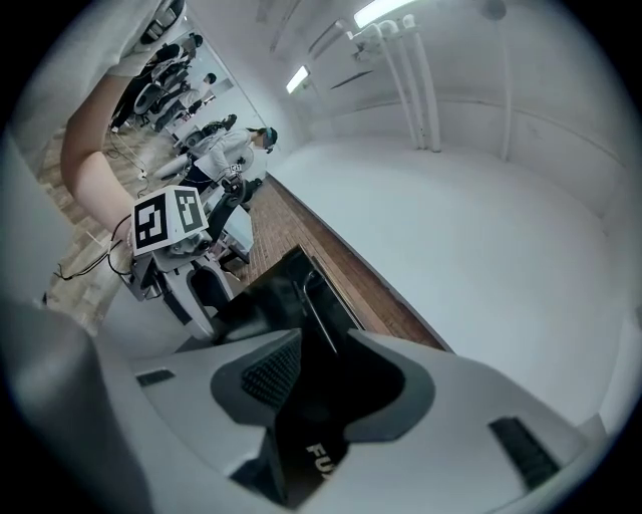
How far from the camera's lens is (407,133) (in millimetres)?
1506

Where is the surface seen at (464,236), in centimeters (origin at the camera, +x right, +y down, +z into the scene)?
(75.3, -11.0, 63.9)

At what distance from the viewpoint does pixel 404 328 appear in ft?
2.15

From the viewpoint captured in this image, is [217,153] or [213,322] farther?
[217,153]

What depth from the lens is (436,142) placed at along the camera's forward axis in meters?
1.08

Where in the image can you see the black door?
(296, 302)

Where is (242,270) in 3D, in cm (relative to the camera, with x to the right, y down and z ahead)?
(-95.1, 15.7, 162.4)

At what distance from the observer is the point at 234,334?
15.8cm

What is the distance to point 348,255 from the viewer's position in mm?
1075

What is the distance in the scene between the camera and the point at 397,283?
68.7cm

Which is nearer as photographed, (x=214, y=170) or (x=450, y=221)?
(x=450, y=221)

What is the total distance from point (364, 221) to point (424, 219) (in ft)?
1.29

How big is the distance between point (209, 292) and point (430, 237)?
95.0 centimetres

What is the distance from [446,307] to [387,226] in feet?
1.88

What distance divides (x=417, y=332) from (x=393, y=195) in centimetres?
94.4

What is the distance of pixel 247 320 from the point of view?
0.16 m

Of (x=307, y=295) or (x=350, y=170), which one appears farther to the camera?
(x=350, y=170)

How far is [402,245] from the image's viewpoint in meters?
0.79
